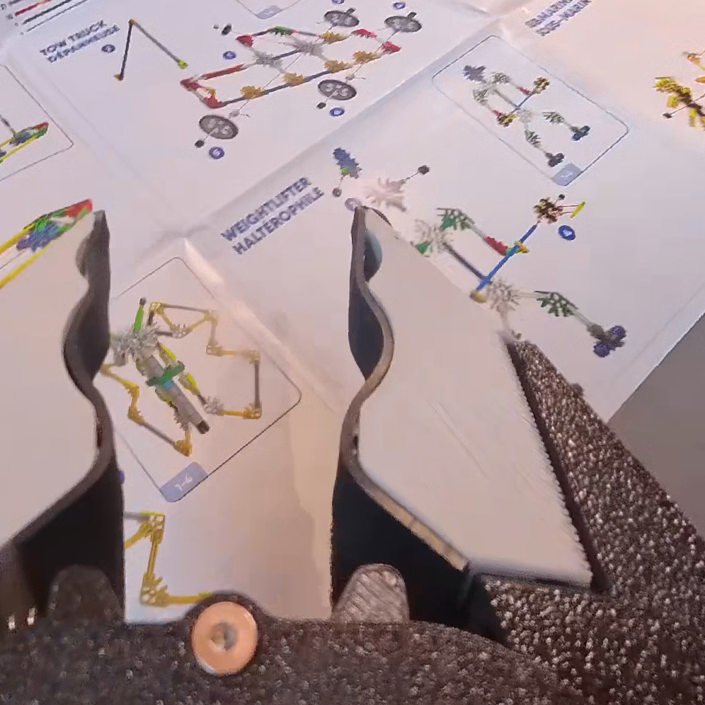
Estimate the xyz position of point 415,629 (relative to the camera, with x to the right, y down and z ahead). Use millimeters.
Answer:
(5, 25, 59)

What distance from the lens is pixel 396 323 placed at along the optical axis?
102mm

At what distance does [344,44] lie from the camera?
267mm

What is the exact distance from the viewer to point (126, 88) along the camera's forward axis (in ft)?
0.764

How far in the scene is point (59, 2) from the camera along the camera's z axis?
0.244 m

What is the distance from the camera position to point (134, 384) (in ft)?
0.602

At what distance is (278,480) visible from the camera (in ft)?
0.600

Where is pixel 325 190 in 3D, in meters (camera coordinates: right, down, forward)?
(-0.013, -0.068, 0.230)

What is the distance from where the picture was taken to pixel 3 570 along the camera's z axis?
0.193 ft

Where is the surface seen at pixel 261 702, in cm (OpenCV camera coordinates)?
(-0.9, 2.9, 5.2)

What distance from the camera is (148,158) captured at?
0.220 meters

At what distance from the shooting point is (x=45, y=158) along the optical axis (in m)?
0.210
